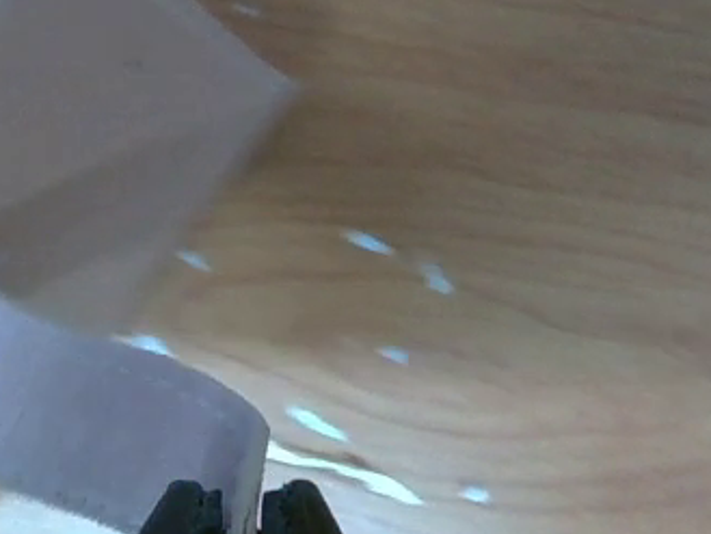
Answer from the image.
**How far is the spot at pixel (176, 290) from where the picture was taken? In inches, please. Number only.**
6.2

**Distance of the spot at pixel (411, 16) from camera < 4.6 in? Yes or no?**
No

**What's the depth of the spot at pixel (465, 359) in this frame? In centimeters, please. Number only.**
16.2

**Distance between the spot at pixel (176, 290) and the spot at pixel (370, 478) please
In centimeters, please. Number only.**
5.1

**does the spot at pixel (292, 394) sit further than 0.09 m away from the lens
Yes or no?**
Yes

